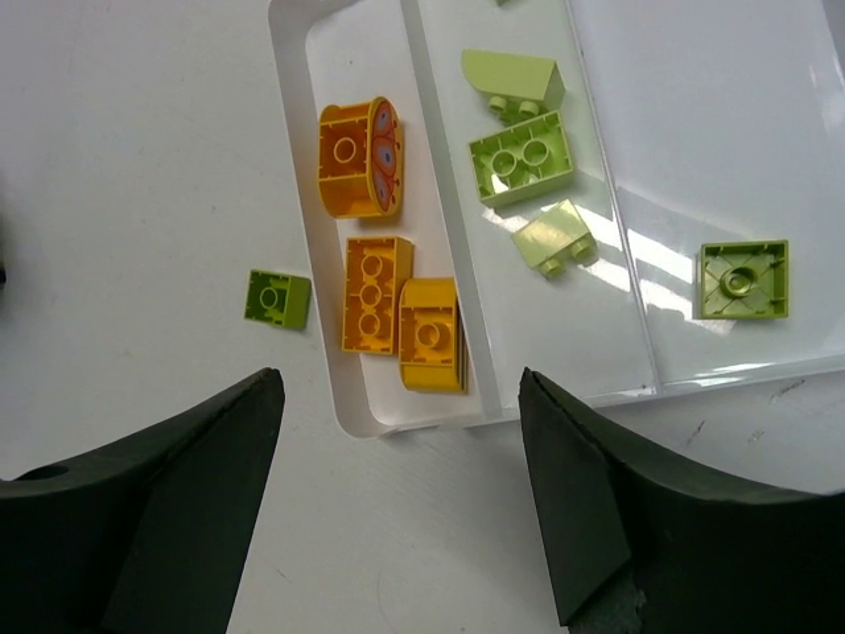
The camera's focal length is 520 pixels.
Which way in the image should the lime green lego located at (743, 276) be dragged so it ends up nearer the yellow-orange lego located at (379, 263), left or right?

left

For someone standing behind the camera and facing the same way, is the lime green lego located at (743, 276) to their right or left of the yellow-orange lego located at (379, 263)?

right

